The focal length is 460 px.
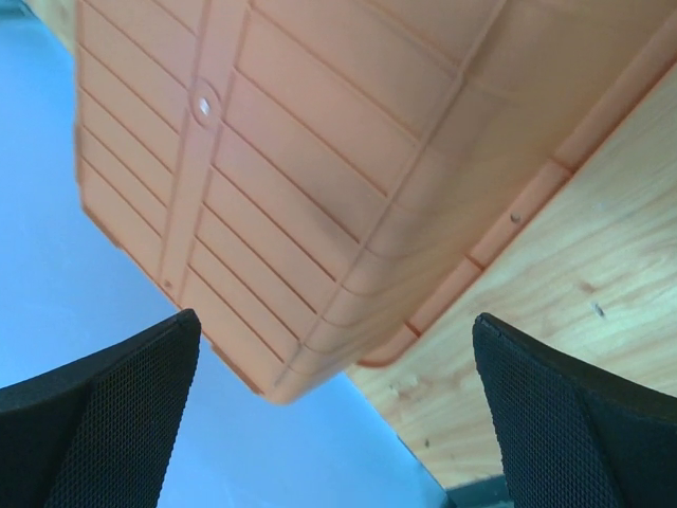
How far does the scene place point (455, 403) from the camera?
33.5 cm

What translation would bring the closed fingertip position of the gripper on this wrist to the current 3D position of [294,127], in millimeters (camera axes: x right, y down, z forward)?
(-16, -70, 32)

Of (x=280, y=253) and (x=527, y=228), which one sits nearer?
(x=280, y=253)

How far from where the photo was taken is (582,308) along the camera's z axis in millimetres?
249

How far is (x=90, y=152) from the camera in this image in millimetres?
295

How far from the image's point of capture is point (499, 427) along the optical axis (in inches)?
4.79

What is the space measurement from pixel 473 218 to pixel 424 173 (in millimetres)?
70

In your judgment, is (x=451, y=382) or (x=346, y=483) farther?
(x=346, y=483)

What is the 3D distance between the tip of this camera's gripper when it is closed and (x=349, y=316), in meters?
0.07

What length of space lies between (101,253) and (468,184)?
14.45 inches

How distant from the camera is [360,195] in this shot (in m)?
0.18

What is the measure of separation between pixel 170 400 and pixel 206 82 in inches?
5.54

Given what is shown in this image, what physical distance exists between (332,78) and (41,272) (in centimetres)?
34.9

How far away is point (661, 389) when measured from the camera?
0.24 metres

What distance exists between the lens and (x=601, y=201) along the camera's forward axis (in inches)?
8.74

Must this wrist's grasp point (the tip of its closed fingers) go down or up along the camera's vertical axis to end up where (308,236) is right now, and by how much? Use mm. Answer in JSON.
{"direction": "up", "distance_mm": 28}

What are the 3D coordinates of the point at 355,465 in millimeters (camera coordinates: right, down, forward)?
(16, 199, 426)

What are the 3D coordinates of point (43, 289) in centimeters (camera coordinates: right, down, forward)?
(-24.9, 3.0, 38.2)

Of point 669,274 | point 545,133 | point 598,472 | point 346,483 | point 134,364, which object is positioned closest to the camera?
point 598,472

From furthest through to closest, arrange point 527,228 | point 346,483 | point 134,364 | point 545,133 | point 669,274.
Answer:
point 346,483 → point 527,228 → point 669,274 → point 545,133 → point 134,364

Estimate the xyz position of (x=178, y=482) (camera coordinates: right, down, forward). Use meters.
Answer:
(-0.125, 0.178, 0.351)

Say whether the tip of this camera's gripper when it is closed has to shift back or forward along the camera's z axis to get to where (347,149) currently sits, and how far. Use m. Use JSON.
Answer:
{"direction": "forward", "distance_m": 0.021}

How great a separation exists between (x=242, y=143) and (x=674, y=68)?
0.18 m

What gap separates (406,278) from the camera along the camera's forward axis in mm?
225

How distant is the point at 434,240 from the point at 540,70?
83mm

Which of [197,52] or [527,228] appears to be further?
[527,228]

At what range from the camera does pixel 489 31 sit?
12.5 cm
